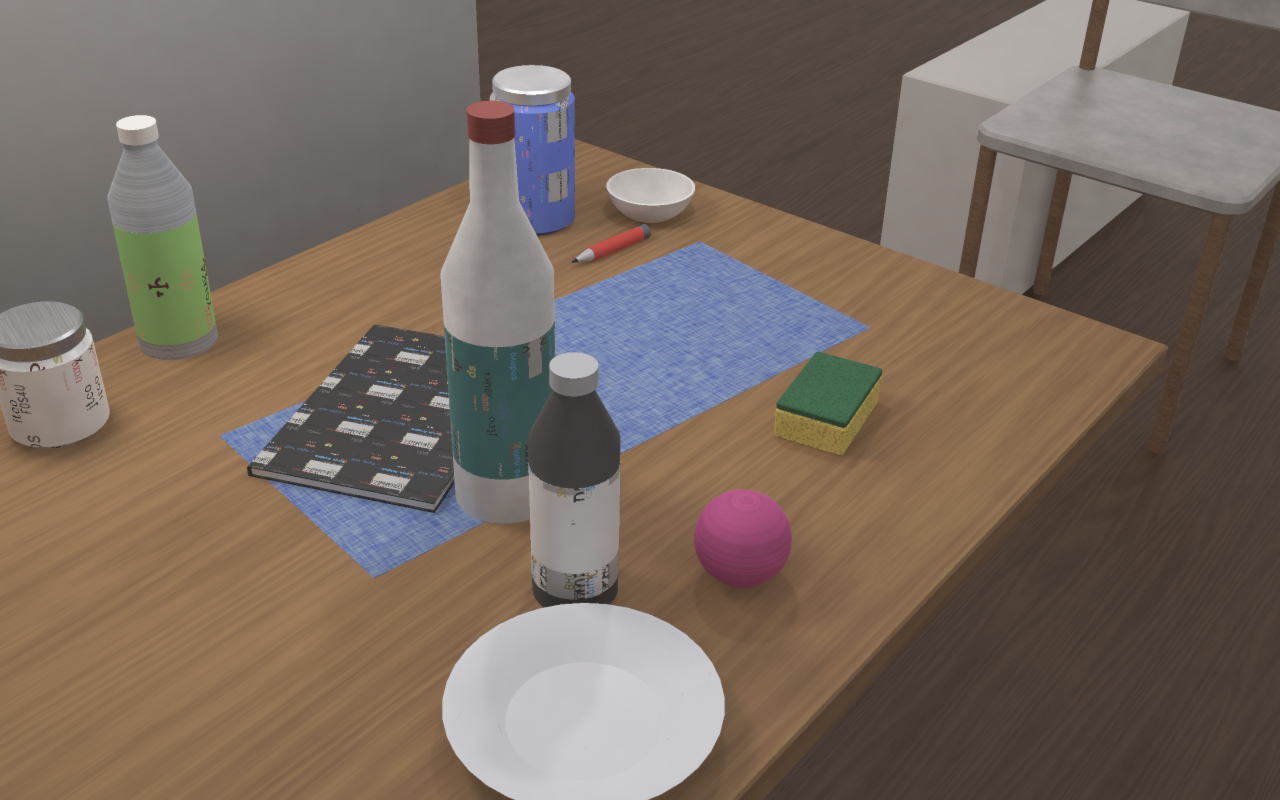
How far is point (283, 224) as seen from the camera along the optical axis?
149.5 cm

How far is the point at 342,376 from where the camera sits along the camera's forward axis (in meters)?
1.122

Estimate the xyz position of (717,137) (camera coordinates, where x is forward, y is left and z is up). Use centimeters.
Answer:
(330.5, -19.0, 64.3)

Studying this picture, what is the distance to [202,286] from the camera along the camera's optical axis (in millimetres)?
1144

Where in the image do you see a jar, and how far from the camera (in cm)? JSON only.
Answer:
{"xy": [542, 142], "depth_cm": 130.5}

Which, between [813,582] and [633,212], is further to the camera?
[633,212]

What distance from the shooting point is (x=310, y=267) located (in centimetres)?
130.0

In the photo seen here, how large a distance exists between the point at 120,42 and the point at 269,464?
49.7cm

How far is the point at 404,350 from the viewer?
3.802ft

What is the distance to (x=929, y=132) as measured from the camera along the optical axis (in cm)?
251.3

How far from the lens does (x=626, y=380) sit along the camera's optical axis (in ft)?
3.752

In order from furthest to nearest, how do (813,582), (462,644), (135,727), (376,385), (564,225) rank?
(564,225) > (376,385) > (813,582) > (462,644) > (135,727)

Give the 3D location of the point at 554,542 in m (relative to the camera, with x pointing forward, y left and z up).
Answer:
(0.869, 0.055, -0.092)

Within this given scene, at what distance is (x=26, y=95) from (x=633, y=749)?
832 mm

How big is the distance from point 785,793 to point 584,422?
37.08 inches

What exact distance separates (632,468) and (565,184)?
412 mm

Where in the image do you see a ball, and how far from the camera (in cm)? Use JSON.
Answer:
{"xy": [742, 538], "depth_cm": 88.7}

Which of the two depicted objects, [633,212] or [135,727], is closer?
[135,727]

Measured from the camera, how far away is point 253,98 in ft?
4.598
